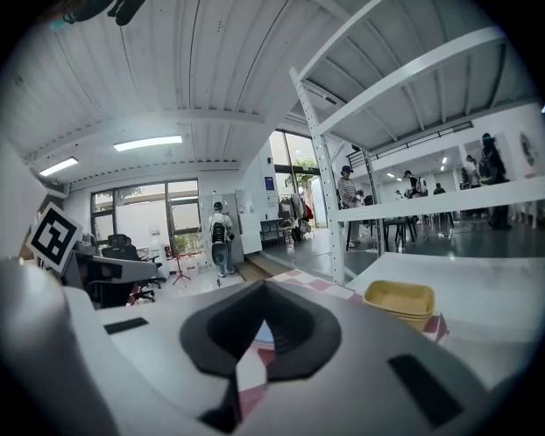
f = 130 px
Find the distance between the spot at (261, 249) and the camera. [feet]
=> The spot at (261, 249) has a depth from the camera of 11.0 feet.
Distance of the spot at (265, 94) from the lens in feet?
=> The camera depth at the spot at (265, 94) is 5.1 feet.
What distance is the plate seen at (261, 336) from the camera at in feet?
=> Relative to the camera, the plate seen at (261, 336) sits at a depth of 0.8 feet.
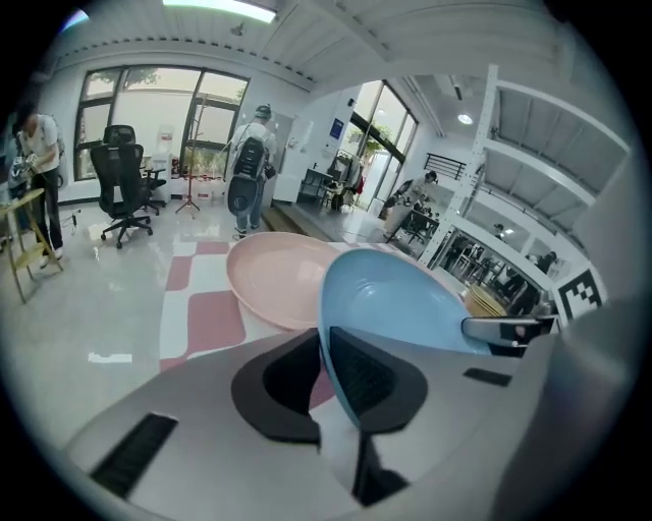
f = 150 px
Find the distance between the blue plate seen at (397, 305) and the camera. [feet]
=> The blue plate seen at (397, 305) has a depth from the camera of 0.5 feet.
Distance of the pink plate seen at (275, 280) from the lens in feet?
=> The camera depth at the pink plate seen at (275, 280) is 0.8 feet.
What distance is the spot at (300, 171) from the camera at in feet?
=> Relative to the camera, the spot at (300, 171) sits at a depth of 9.2 feet.
